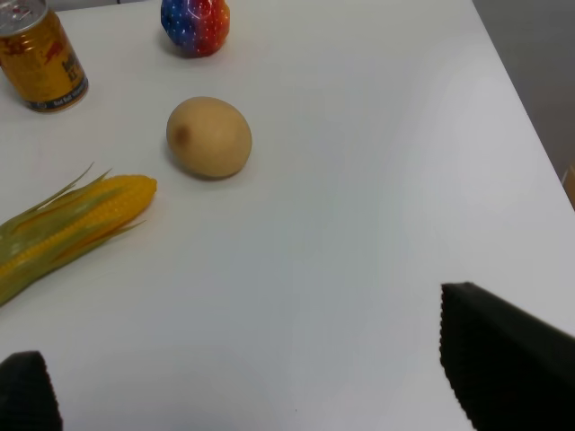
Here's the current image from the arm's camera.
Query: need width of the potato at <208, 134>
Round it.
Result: about 3 in
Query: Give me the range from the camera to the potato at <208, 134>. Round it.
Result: about 17 in
